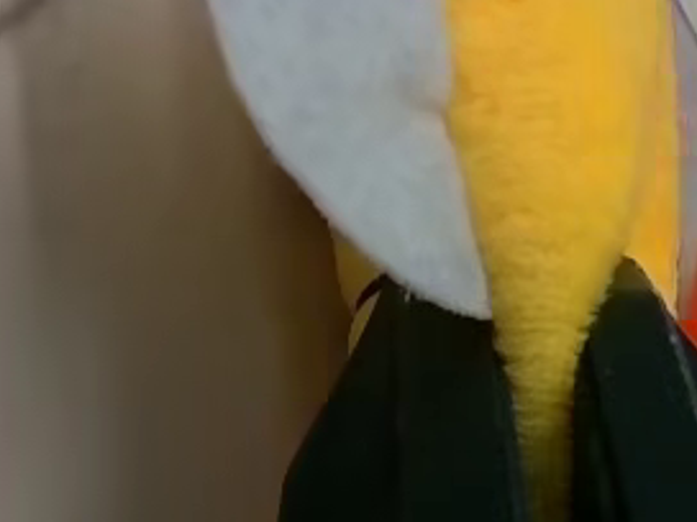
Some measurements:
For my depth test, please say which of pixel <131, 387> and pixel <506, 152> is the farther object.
pixel <131, 387>
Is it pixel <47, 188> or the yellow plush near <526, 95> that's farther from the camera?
pixel <47, 188>
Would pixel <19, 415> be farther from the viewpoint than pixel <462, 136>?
yes
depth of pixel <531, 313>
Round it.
7 cm
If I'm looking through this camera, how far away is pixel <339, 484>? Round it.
7 cm
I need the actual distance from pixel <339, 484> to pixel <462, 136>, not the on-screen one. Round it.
3 cm
